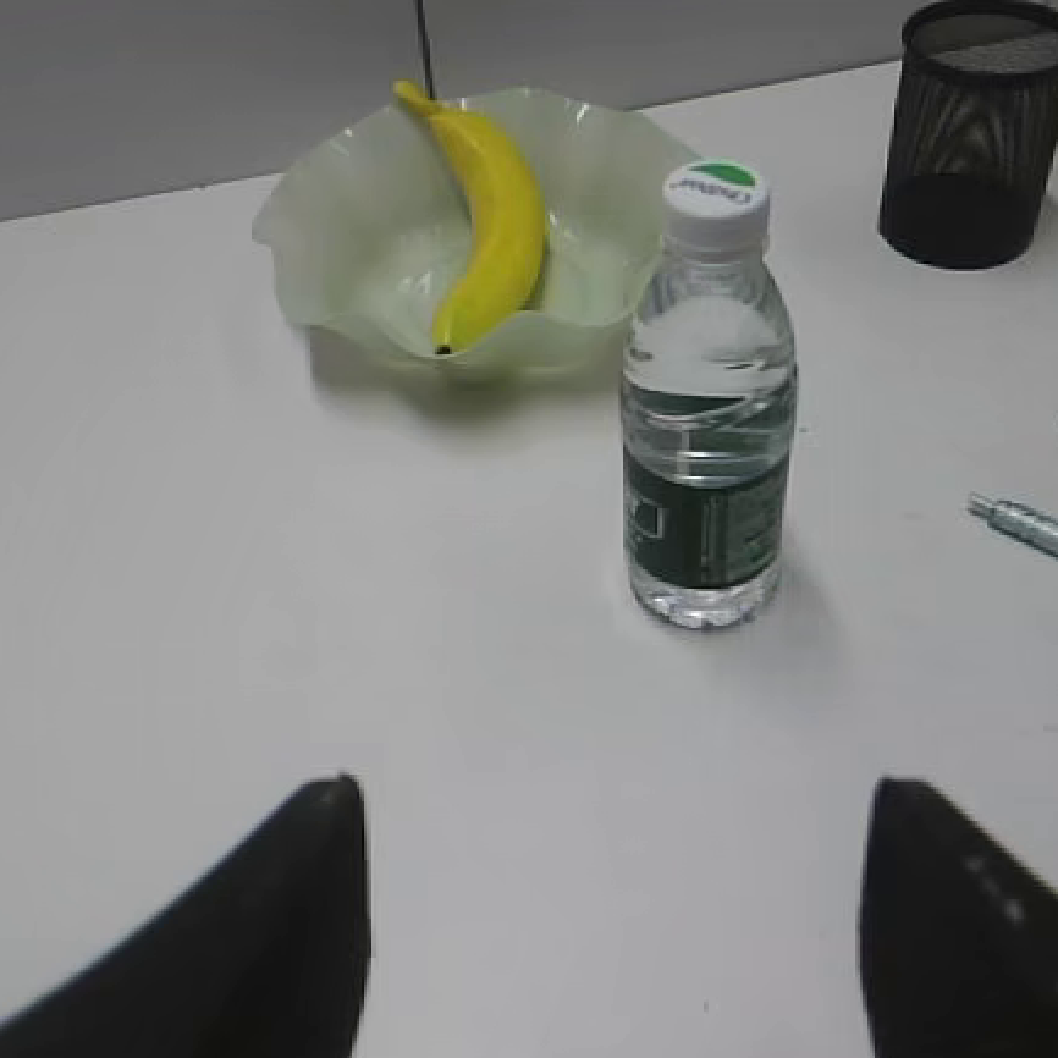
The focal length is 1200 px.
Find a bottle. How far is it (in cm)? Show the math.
Pixel: (707, 416)
Endpoints: (619, 394), (797, 394)
Apparent size = 797 - 619 = 178 px
Actual size ≈ 5.7 cm
Distance = focal length · actual size / apparent size = 1200 · 5.7 / 178 = 38.4 cm
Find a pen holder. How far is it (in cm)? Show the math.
Pixel: (981, 128)
Endpoints: (892, 123), (1057, 144)
Apparent size = √((1057 - 892)² + (144 - 123)²) = 166 px
Actual size ≈ 7.6 cm
Distance = focal length · actual size / apparent size = 1200 · 7.6 / 166 = 54.9 cm
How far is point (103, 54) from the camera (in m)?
0.62
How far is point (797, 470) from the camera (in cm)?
50.9
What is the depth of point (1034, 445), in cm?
51.4
